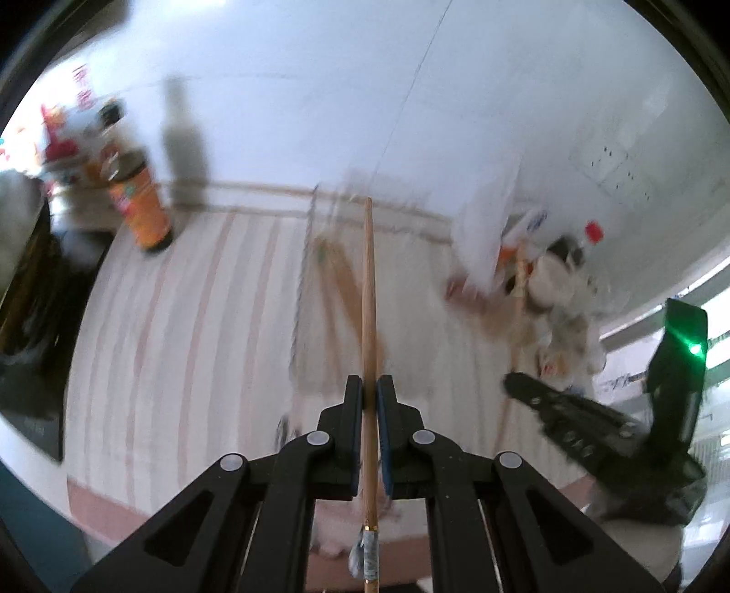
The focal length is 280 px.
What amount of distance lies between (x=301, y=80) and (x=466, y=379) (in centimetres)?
45.7

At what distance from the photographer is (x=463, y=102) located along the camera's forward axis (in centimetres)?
25.0

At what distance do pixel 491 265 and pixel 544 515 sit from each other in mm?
365

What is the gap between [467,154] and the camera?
0.32m

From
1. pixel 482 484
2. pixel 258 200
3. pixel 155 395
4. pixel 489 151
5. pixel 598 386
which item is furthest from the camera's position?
pixel 598 386

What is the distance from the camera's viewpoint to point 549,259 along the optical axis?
0.31 m

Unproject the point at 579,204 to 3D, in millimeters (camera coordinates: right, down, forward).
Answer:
(382, -190, 366)

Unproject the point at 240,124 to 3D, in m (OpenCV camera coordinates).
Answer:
(-0.164, -0.241, 0.275)

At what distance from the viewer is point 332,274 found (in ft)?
1.32

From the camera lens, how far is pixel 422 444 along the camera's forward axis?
2.87 inches

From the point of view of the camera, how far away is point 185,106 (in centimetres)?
22.8

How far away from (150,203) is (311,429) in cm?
36.1

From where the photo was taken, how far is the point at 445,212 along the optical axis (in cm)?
43.8

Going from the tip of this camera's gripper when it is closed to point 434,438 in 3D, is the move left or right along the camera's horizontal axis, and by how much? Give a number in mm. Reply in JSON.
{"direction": "right", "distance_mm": 20}

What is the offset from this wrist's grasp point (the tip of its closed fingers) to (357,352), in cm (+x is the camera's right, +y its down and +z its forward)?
(-1.3, 2.1, 23.7)

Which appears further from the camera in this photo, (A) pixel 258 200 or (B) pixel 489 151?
(A) pixel 258 200

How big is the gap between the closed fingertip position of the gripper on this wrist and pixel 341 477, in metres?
0.07

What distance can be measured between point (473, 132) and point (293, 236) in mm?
305

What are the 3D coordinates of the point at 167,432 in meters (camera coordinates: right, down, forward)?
(-0.246, 0.151, 0.255)

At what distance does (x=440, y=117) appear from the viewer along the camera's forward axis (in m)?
0.27

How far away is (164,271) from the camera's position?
13.04 inches

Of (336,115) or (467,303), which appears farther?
(467,303)

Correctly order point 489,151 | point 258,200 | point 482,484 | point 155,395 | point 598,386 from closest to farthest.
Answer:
point 482,484
point 155,395
point 489,151
point 258,200
point 598,386

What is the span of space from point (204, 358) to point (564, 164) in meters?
0.58

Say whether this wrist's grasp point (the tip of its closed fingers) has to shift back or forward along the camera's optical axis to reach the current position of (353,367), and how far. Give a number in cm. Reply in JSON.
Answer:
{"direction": "forward", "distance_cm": 22.7}

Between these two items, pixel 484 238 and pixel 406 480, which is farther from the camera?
pixel 484 238

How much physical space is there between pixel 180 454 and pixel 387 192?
0.47 meters
